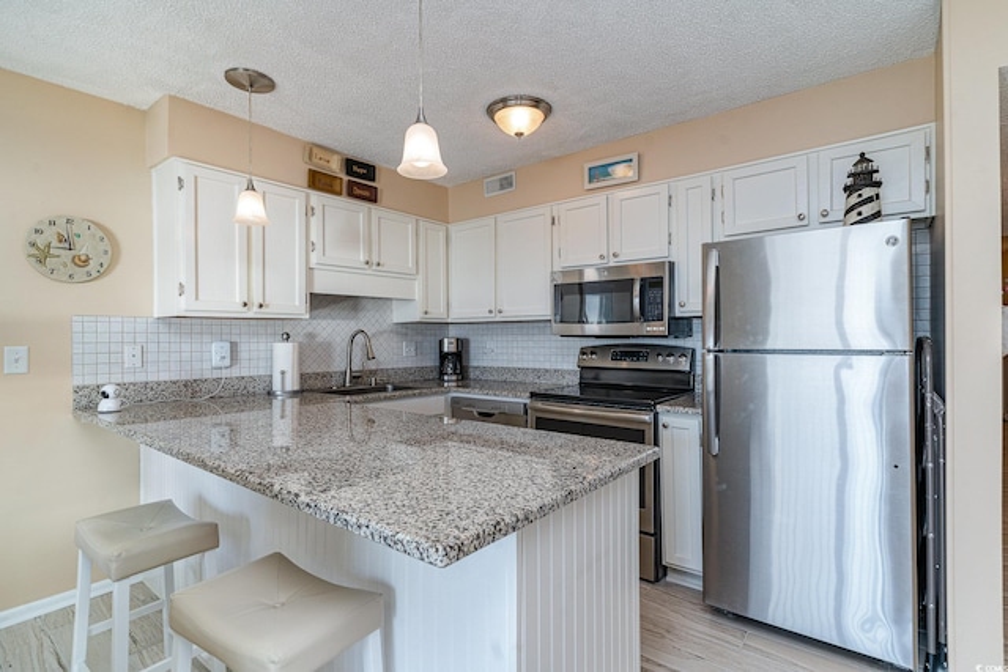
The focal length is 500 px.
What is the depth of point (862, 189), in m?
2.114
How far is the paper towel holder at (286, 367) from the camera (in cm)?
285.4
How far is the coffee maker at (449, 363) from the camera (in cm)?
387.1
